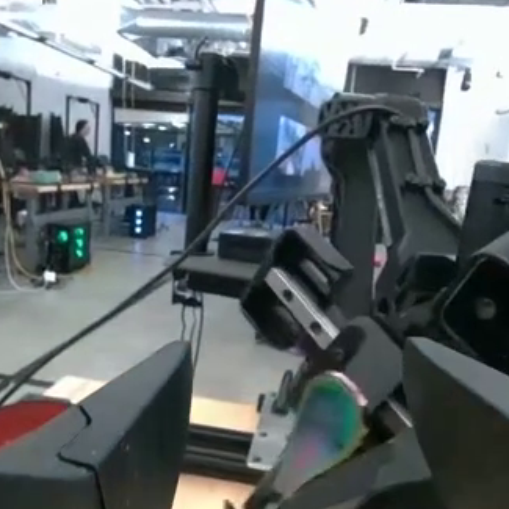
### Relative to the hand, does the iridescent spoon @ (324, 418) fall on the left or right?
right

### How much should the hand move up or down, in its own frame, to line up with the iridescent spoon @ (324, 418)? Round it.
5cm down

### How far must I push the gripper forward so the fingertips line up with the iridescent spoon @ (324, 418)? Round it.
around 5cm

